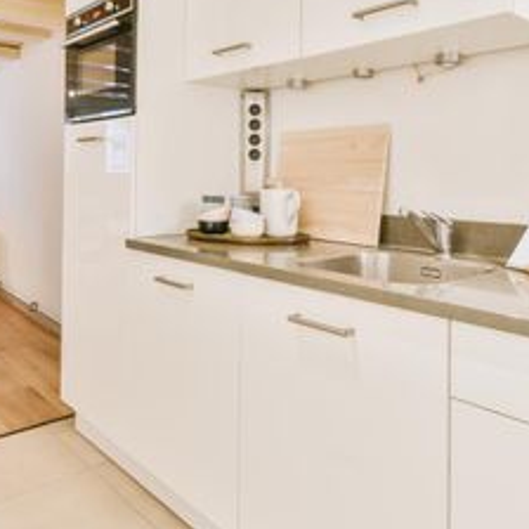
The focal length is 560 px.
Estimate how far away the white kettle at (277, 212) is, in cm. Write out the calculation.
Opposite edges: (280, 187), (280, 237)
Real size: about 18.1 cm
Size in the image = 237 - 187 = 50 px
Depth = focal length * real size / size in the image = 560 * 18.1 / 50 = 202.7 cm
